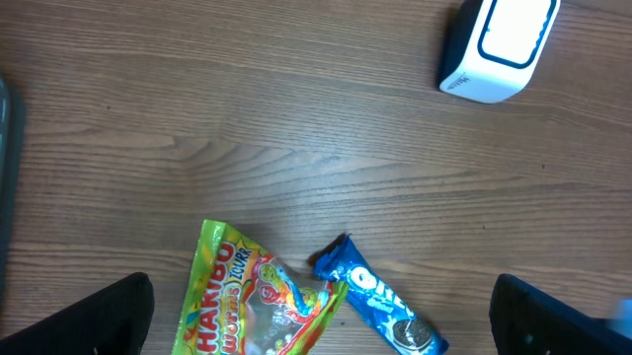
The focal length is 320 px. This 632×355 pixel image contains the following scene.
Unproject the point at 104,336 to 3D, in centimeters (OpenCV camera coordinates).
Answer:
(-5.1, 3.7, 7.5)

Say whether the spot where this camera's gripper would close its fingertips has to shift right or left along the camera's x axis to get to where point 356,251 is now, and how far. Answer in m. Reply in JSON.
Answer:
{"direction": "right", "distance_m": 0.046}

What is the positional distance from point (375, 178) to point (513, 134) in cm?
20.6

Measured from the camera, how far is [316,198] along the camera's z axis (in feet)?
1.233

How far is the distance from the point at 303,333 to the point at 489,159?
31.8cm

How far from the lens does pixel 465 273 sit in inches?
16.11

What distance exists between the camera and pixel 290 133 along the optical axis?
0.373 m

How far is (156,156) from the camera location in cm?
34.5

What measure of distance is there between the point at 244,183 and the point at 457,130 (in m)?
0.277

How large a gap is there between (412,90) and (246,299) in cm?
31.3

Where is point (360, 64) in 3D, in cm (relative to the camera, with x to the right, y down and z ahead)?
(5.3, -14.0, 39.2)

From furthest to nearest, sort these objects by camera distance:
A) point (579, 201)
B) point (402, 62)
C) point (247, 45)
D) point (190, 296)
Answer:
point (579, 201), point (402, 62), point (247, 45), point (190, 296)

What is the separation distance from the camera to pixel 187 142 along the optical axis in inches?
13.82

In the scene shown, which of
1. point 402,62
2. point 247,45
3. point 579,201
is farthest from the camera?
point 579,201

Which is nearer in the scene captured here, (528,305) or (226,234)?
(528,305)

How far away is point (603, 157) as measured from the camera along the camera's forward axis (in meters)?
0.457

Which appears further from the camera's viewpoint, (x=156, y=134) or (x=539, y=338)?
(x=156, y=134)

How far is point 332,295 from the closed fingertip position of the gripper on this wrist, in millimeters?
257

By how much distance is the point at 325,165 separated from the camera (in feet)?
1.245

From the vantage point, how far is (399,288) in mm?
392

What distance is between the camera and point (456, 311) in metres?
0.405

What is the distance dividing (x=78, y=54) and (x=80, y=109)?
0.193ft

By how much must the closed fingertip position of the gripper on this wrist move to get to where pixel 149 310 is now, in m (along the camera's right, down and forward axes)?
(-0.049, 0.005, -0.001)

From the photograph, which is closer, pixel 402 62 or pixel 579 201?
pixel 402 62

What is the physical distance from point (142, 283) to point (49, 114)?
342mm

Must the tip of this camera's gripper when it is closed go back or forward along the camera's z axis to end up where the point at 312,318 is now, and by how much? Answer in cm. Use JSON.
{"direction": "forward", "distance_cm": 22.6}

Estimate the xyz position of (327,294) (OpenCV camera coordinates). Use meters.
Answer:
(0.010, 0.121, 0.335)
